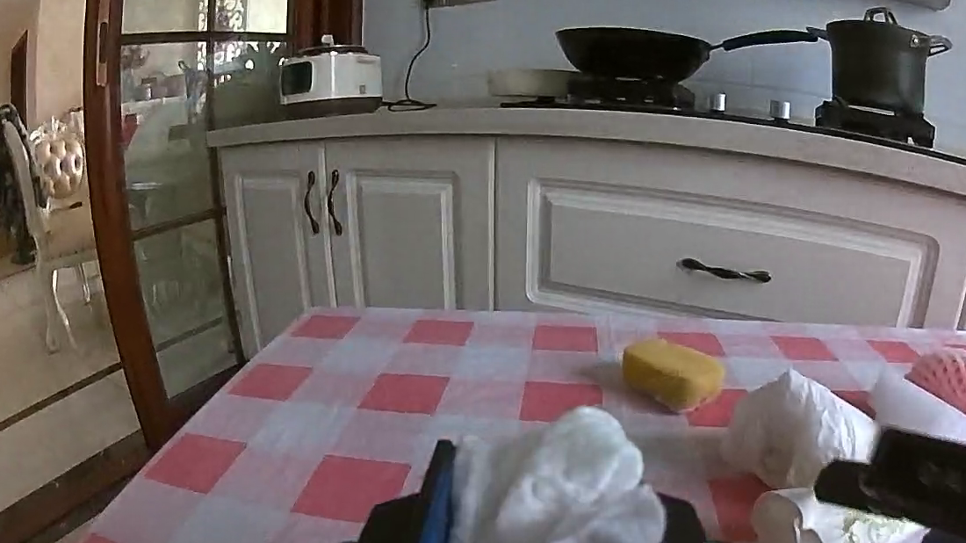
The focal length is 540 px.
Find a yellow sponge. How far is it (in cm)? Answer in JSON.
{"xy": [673, 374], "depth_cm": 36.0}
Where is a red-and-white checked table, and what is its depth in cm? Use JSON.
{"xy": [326, 484], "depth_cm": 28.7}
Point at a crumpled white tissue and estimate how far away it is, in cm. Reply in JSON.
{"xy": [554, 528], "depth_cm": 8.8}
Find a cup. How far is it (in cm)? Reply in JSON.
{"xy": [809, 528], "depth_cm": 20.5}
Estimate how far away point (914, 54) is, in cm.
67.9
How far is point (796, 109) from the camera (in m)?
1.095
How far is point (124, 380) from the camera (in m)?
1.219
